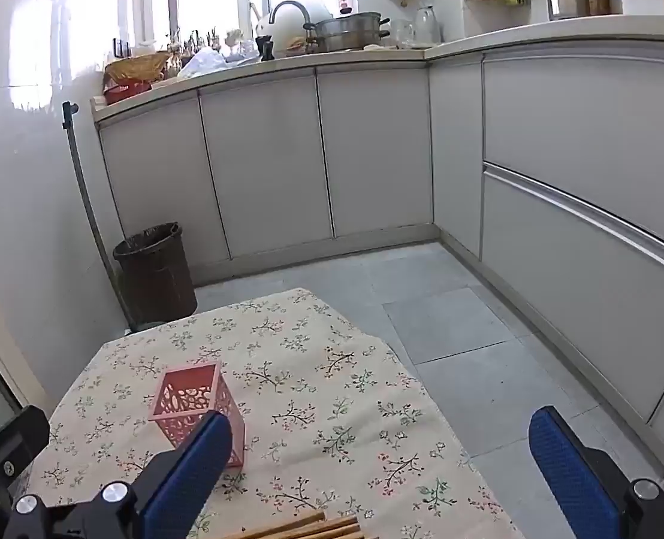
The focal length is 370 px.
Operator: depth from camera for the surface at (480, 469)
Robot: ~22in
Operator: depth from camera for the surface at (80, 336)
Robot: ~34in
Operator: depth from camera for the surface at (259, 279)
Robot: ~55in
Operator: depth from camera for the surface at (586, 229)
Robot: ~24in
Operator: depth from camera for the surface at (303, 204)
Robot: ~53in
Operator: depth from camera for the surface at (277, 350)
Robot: ~21in
